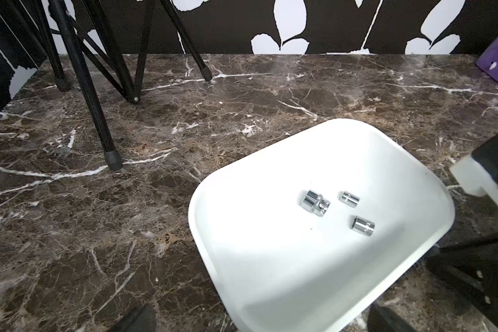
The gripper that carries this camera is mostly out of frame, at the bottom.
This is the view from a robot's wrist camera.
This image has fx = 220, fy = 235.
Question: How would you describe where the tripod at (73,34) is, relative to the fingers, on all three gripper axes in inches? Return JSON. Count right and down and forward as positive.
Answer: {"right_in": -7.6, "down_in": -4.7, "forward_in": 8.1}

